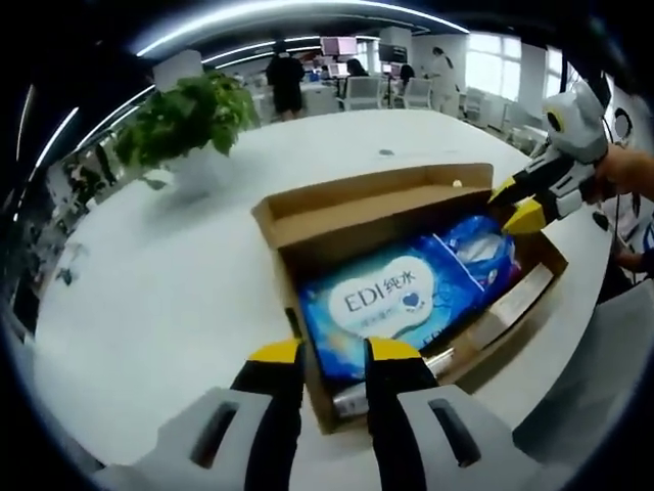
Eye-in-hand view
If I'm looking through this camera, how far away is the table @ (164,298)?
approximately 25.3 cm
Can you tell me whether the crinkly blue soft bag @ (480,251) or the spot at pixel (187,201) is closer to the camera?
the crinkly blue soft bag @ (480,251)
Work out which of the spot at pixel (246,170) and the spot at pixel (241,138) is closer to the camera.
the spot at pixel (246,170)
